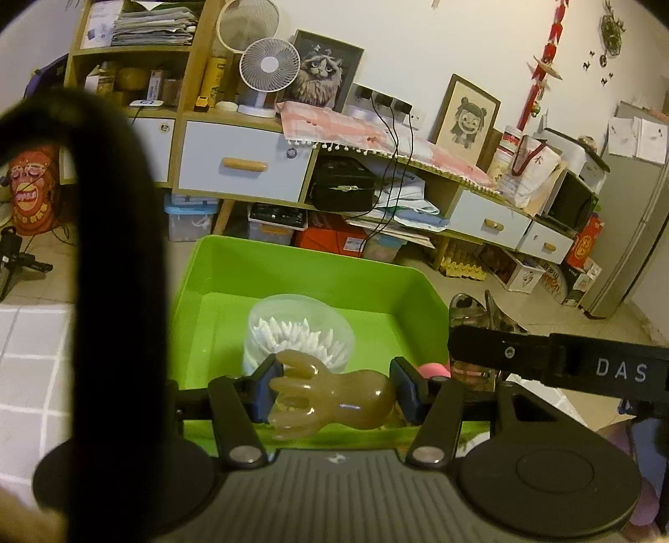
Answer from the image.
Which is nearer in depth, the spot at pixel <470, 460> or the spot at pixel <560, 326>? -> The spot at pixel <470, 460>.
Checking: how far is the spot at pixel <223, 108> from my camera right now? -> Approx. 81.1cm.
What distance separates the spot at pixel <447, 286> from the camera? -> Approx. 120.5cm.
